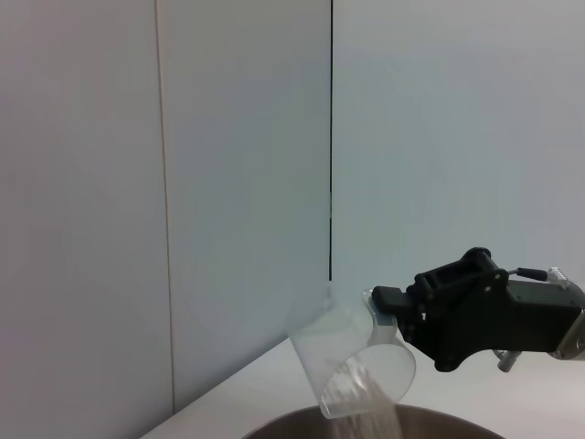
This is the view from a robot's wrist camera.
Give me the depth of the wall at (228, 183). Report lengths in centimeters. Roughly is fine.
The wall at (228, 183) sits about 67 cm away.
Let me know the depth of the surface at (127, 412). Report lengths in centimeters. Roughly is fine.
Estimated at 57 cm.
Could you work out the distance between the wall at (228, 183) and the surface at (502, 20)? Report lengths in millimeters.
I'd say 432 mm.
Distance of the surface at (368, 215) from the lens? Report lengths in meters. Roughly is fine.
Maybe 0.90 m.
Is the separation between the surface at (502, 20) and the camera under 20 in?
No
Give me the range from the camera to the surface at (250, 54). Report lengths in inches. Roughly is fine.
It's about 27 in away.
